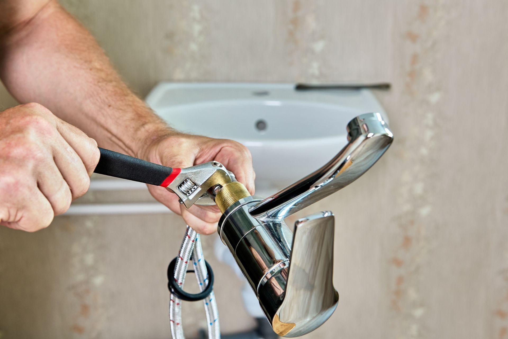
Estimate the camera's range to the spot at (81, 214).
156.8 cm.
What's the distance to the brass threaded nut @ (230, 194) from the camera position?
Around 58.3 cm.
Judging from the image, how far is the black rubber gasket @ (183, 293) from the spot at (197, 214)?
approx 9.7 cm
Please tell me the depth of the black rubber gasket @ (183, 293) as seen from the camera.
It's roughly 65.9 cm from the lens.
Estimate how far the sink basin @ (266, 122) lies from the black rubber grip @ (130, 168) in the physical scene.
Approximately 85.4 cm.
How much distance separates the camera from the sink basin @ (266, 122)?
I'd say 139.5 cm.
